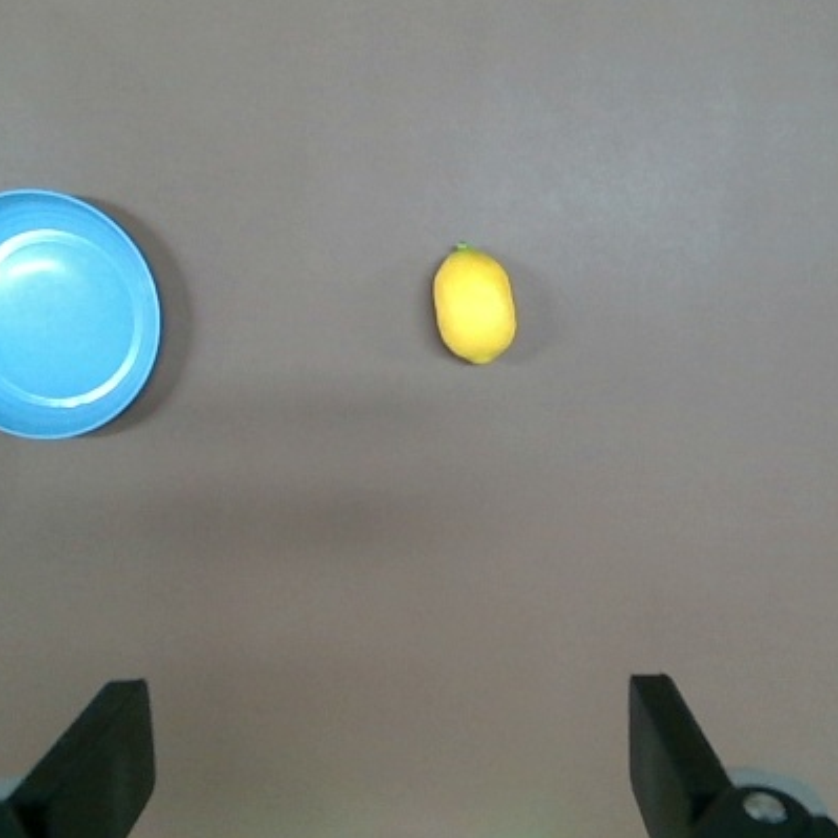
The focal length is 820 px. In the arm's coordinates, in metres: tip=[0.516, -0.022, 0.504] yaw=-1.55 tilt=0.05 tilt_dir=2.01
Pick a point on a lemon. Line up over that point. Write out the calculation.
Lemon: at (471, 288)
Where the gripper would land: (454, 380)
Error right in the image ~ 0.015 m
Error up in the image ~ 0.075 m
Image right, in the arm's axes = (cos(yaw), sin(yaw)) = (cos(-1.55), sin(-1.55)) = (0.021, -1.000)
Image up, in the arm's axes = (-sin(yaw), cos(yaw)) = (1.000, 0.021)
Move = error right * image right + error up * image up = 0.015 * (0.021, -1.000) + 0.075 * (1.000, 0.021) = (0.075, -0.013) m
New position = tip + move = (0.516, -0.022) + (0.075, -0.013) = (0.591, -0.035) m
Length of the move = sqrt(0.075**2 + (-0.013)**2) = 0.076 m
Lined up before the move (within 0.02 m)? 0.076 >= 0.02, so no
